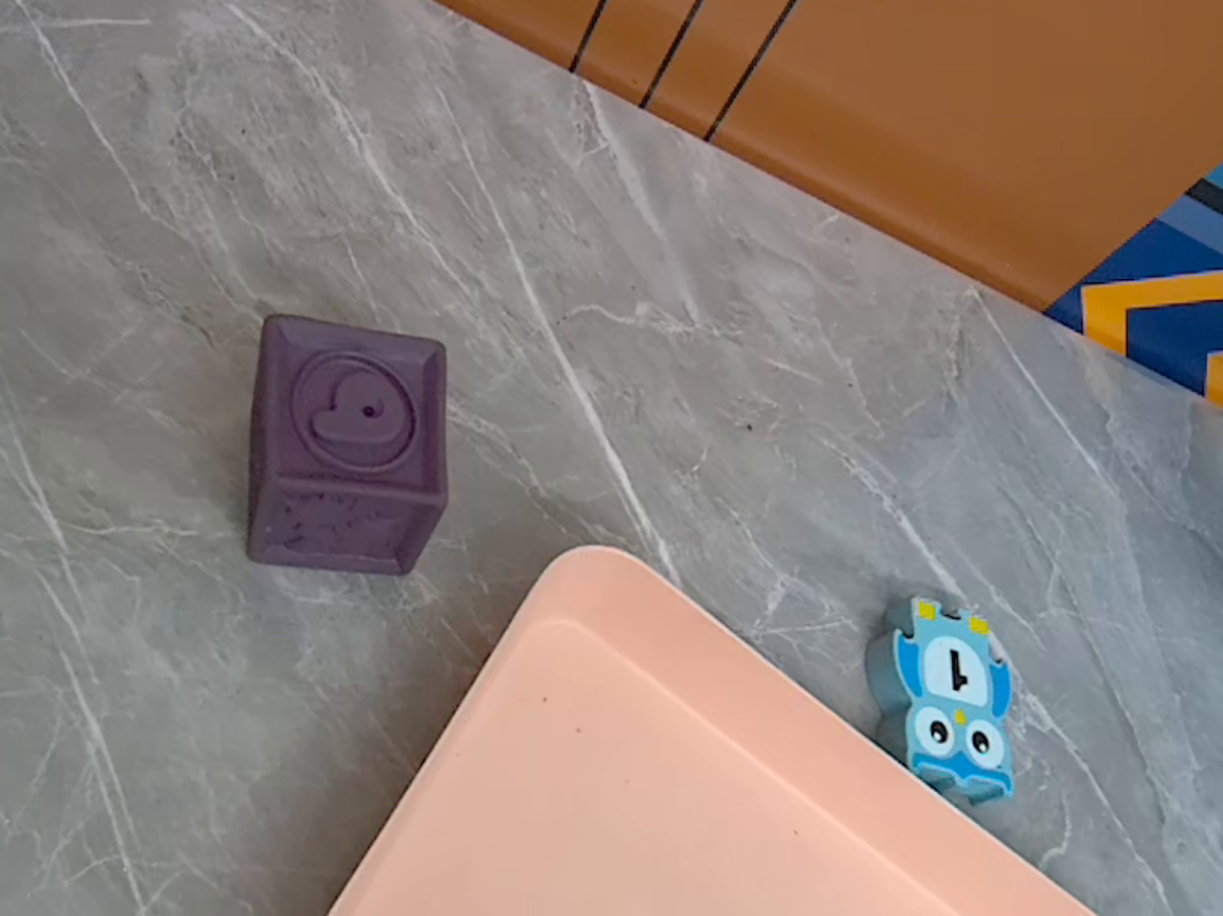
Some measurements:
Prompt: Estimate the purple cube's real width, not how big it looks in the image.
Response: Approx. 0.056 m

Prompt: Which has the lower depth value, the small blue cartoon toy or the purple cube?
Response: The purple cube

